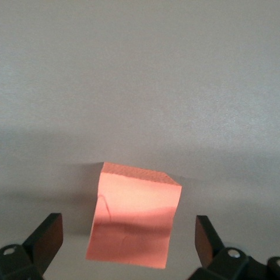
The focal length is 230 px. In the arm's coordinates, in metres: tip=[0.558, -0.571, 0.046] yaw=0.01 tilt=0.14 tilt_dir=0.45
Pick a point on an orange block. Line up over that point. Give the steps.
Orange block: pixel (133, 225)
Going straight down, the gripper lands at: (129, 227)
Error right in the picture ≈ 0.002 m
Error up in the picture ≈ 0.006 m
Picture right, in the arm's axes = (cos(yaw), sin(yaw)) = (cos(0.01), sin(0.01)) = (1.000, 0.010)
Picture up, in the arm's axes = (-sin(yaw), cos(yaw)) = (-0.010, 1.000)
Move = error right × picture right + error up × picture up = 0.002 × (1.000, 0.010) + 0.006 × (-0.010, 1.000) = (0.002, 0.006) m
Target = tip + move = (0.558, -0.571) + (0.002, 0.006) = (0.560, -0.565) m
Distance to move = √(0.002² + 0.006²) = 0.006 m
Lined up already (within 0.02 m)? 0.006 < 0.02, so yes
